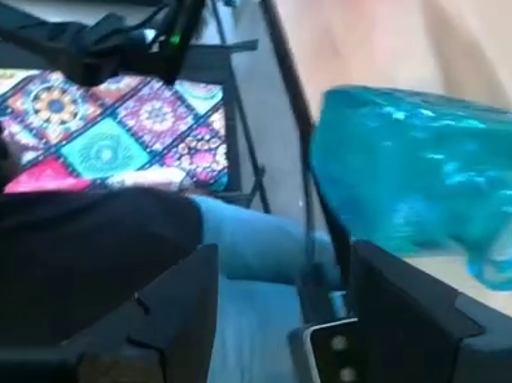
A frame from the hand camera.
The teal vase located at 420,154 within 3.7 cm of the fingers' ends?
Nope.
